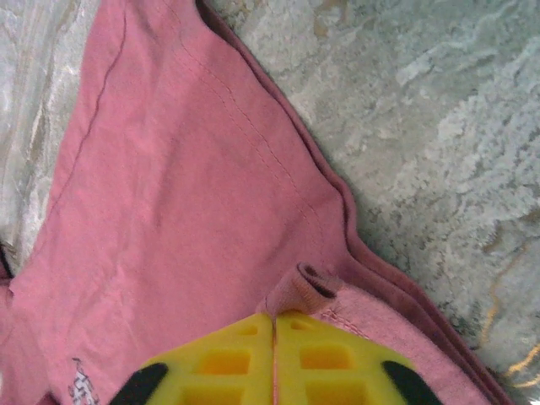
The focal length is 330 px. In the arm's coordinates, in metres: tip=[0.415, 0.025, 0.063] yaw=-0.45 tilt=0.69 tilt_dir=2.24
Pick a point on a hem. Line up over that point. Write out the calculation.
Hem: pixel (310, 288)
Spot straight below the gripper: (336, 282)
Error right in the picture ≈ 0.010 m (as if seen from straight overhead; perspective puts the point's pixel left of the landing spot)
Error up in the picture ≈ 0.014 m
Picture right, in the arm's axes = (cos(yaw), sin(yaw)) = (cos(-0.45), sin(-0.45)) = (0.900, -0.435)
Picture up, in the arm's axes = (-sin(yaw), cos(yaw)) = (0.435, 0.900)
Move = error right × picture right + error up × picture up = 0.010 × (0.900, -0.435) + 0.014 × (0.435, 0.900) = (0.015, 0.008) m
Target = tip + move = (0.415, 0.025) + (0.015, 0.008) = (0.430, 0.033) m
Distance to move = √(0.015² + 0.008²) = 0.017 m
Already lined up (within 0.02 m)? 0.017 < 0.02, so yes
